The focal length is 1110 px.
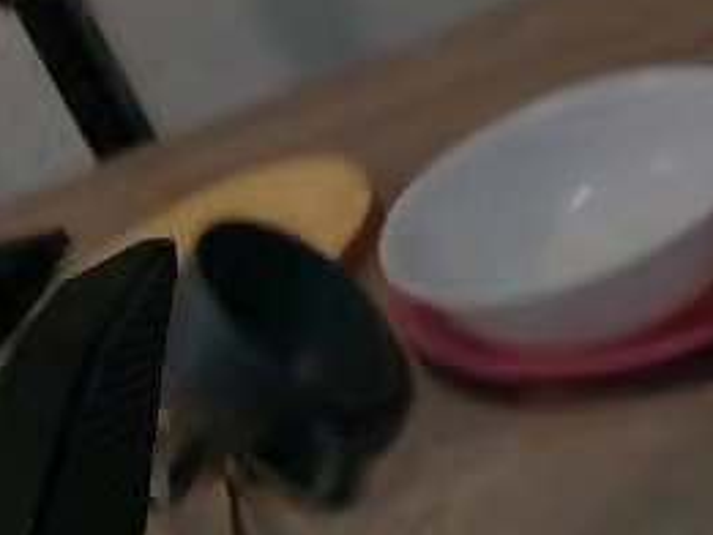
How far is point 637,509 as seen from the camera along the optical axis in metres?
0.342

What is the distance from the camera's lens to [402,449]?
411mm

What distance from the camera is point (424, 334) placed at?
437 millimetres

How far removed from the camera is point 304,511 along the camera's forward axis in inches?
16.03

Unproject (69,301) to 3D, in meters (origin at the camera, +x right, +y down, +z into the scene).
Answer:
(-0.024, 0.003, 0.094)

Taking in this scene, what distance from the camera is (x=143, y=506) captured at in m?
0.094

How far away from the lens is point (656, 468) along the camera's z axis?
0.351 meters

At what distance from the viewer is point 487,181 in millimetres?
474

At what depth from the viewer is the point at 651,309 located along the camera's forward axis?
0.374 m

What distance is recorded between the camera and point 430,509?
0.385 m
